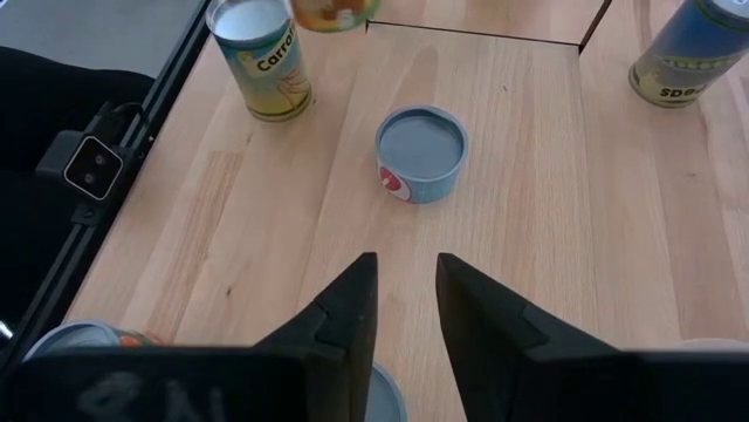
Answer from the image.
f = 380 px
How far do I shift left or right to line up with the short salmon can at (82, 333)? I need it in inches.
Answer:
7.7 inches to the left
What's the fingertip-to-target distance if the target is the grey-topped can at (423, 138)? I need it in inches.
Answer:
Roughly 7.2 inches
Is the small can at (700, 45) still farther away than 21 inches along the line the tool tip is pointing? Answer yes or no.
Answer:
No
